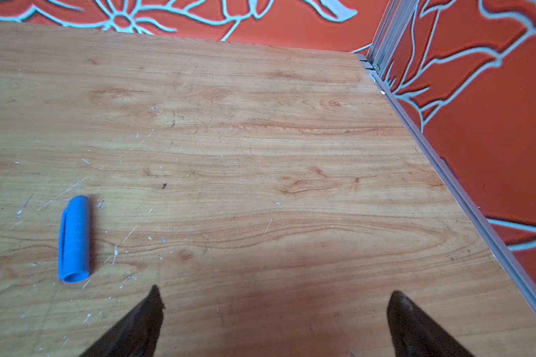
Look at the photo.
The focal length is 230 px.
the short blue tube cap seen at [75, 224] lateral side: Left.
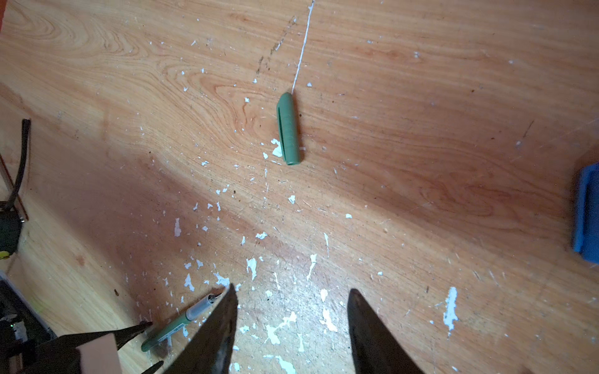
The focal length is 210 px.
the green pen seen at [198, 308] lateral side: Left.
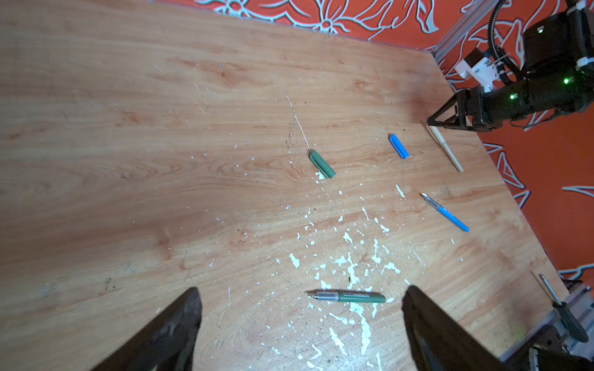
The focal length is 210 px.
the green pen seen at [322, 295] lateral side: Right.
